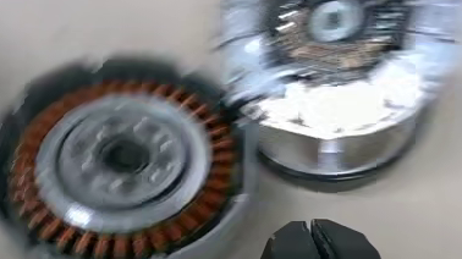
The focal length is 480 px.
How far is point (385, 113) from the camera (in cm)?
16.3
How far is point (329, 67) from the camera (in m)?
0.174
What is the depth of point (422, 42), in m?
0.162
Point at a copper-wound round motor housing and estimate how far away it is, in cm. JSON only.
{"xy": [119, 166], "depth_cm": 16.7}
